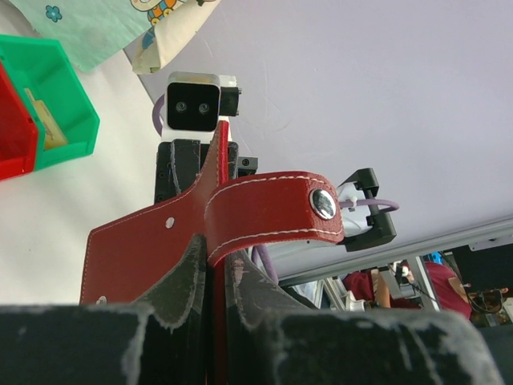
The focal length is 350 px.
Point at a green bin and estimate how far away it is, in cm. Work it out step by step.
Location: (32, 56)
Endpoints: (28, 37), (71, 158)
Size in the image = sqrt((71 - 28)**2 + (158 - 37)**2) = 128 px
Real size ~ 18.1 cm
Depth = focal length * real size / size in the image = 350 * 18.1 / 128 = 49.5 cm
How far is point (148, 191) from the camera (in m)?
0.719
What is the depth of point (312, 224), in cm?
10.5
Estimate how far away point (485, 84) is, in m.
0.673
